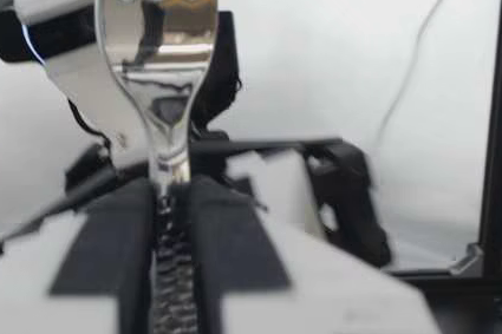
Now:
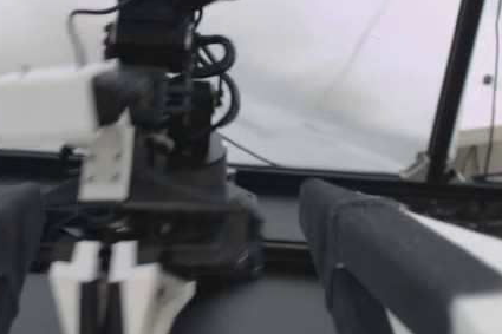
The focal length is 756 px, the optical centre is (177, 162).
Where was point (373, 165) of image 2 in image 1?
[419, 261]
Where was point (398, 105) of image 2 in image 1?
[438, 189]
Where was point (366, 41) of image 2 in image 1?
[392, 122]
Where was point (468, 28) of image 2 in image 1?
out of view
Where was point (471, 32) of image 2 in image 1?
out of view
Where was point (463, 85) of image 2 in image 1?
out of view
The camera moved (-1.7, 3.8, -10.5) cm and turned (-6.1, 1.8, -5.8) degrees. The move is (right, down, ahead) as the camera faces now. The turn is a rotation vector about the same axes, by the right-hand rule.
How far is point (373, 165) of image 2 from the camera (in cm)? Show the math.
In image 1: (419, 261)
Lens distortion: small
Corrected for the turn = (419, 261) rotated by (6.1, -1.8, 5.8) degrees = (384, 202)
Disparity in y = 202 − 165 = 37 px
Pixels from centre = 202 − 162 = 40 px
Depth = (focal length × move down − pixels from centre × move ahead) / disparity = (756 × 3.8 − 40 × (-10.5)) / 37 = (2872.8 − (-420)) / 37 = 3292.8 / 37 = 89.0 cm
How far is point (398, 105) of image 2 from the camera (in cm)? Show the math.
In image 1: (438, 189)
Lens distortion: small
Corrected for the turn = (438, 189) rotated by (6.1, -1.8, 5.8) degrees = (412, 134)
Disparity in y = 134 − 105 = 29 px
Pixels from centre = 134 − 162 = -28 px
Depth = (focal length × move down − pixels from centre × move ahead) / disparity = (756 × 3.8 − (-28) × (-10.5)) / 29 = (2872.8 − 294) / 29 = 2578.8 / 29 = 88.9 cm
